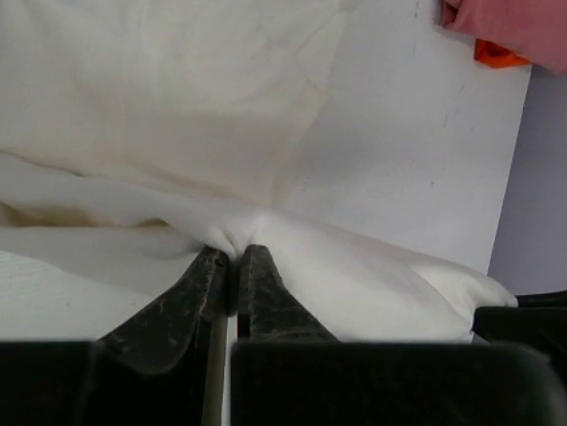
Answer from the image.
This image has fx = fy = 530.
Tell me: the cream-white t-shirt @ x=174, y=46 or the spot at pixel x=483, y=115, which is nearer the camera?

the cream-white t-shirt @ x=174, y=46

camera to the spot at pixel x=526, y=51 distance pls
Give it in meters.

0.556 m

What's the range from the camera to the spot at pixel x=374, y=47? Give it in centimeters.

46.1 cm

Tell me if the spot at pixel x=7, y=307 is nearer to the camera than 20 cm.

no

